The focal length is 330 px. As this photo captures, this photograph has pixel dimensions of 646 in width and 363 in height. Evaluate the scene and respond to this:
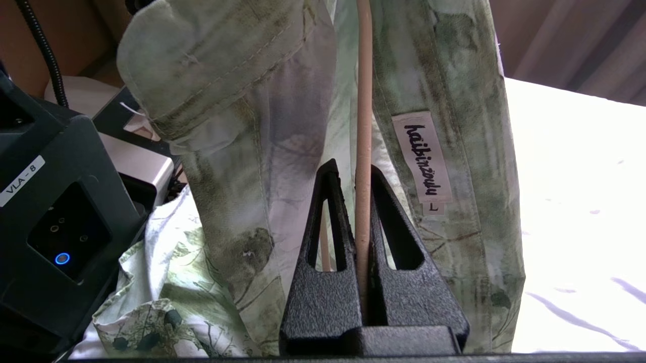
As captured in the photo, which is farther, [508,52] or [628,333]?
[508,52]

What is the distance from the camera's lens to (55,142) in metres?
0.249

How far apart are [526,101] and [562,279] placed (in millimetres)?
408

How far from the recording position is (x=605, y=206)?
519mm

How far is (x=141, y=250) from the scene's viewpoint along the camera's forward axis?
17.68 inches

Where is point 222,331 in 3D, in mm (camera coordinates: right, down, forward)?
(-108, 159, 343)

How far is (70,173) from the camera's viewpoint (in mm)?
278

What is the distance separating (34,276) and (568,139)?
817 mm

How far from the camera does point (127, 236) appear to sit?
43.6 cm

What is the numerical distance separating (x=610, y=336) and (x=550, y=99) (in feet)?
1.634

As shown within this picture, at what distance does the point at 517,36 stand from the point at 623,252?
4.210 feet

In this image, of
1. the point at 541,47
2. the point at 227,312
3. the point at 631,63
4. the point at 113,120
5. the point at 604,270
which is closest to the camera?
the point at 227,312

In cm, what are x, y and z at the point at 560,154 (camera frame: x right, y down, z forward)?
(43.8, -5.1, 59.1)

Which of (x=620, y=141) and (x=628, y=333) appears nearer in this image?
(x=628, y=333)

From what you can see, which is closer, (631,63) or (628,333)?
(628,333)

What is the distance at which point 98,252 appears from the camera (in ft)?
1.274

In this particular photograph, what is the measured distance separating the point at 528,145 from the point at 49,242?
0.785 metres

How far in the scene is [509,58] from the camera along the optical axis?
1481 mm

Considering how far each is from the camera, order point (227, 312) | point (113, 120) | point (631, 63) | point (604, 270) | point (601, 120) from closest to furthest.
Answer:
point (227, 312), point (604, 270), point (113, 120), point (601, 120), point (631, 63)

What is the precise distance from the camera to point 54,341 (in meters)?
0.356

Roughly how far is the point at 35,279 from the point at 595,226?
2.336 ft

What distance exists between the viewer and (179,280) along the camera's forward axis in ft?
1.189

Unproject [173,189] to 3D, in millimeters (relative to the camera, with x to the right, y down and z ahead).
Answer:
(-251, 12, 539)
